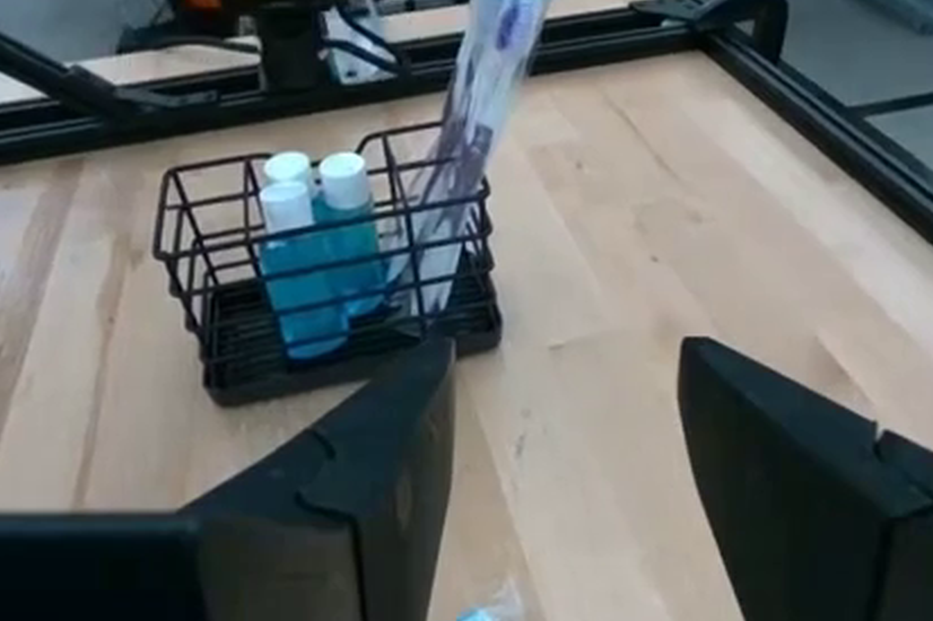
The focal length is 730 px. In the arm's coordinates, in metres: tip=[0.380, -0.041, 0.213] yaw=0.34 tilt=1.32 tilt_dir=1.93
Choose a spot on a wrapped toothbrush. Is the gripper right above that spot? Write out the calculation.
Wrapped toothbrush: pixel (486, 46)
Spot straight below the gripper: below the picture
Error right in the picture ≈ -0.018 m
Error up in the picture ≈ 0.232 m
Picture right, in the arm's axes = (cos(yaw), sin(yaw)) = (cos(0.34), sin(0.34)) = (0.943, 0.333)
Picture up, in the arm's axes = (-sin(yaw), cos(yaw)) = (-0.333, 0.943)
Move = error right × picture right + error up × picture up = -0.018 × (0.943, 0.333) + 0.232 × (-0.333, 0.943) = (-0.094, 0.213) m
Target = tip + move = (0.380, -0.041) + (-0.094, 0.213) = (0.286, 0.172) m
Distance to move = √((-0.094)² + 0.213²) = 0.233 m
Lined up (within 0.02 m)? 0.233 ≥ 0.02, so no
